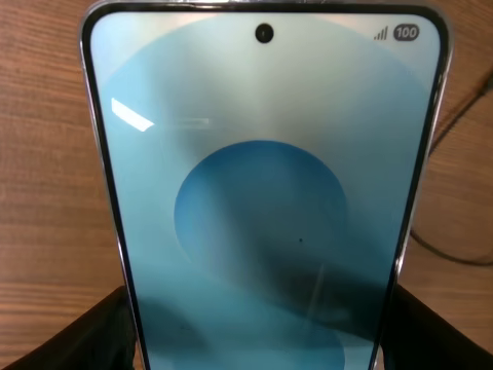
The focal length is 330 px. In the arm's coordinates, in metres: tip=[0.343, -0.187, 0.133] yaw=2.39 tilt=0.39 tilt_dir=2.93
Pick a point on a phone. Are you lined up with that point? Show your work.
Phone: pixel (265, 101)
Where the gripper would land: (255, 303)
Error right in the image ≈ -0.002 m
Error up in the image ≈ 0.056 m
Image right, in the arm's axes = (cos(yaw), sin(yaw)) = (cos(2.39), sin(2.39)) = (-0.731, 0.683)
Image up, in the arm's axes = (-sin(yaw), cos(yaw)) = (-0.683, -0.731)
Move = error right × image right + error up × image up = -0.002 × (-0.731, 0.683) + 0.056 × (-0.683, -0.731) = (-0.037, -0.042) m
New position = tip + move = (0.343, -0.187) + (-0.037, -0.042) = (0.306, -0.229) m
Length of the move = √((-0.037)² + (-0.042)²) = 0.056 m
Lined up (within 0.02 m)? 0.056 ≥ 0.02, so no
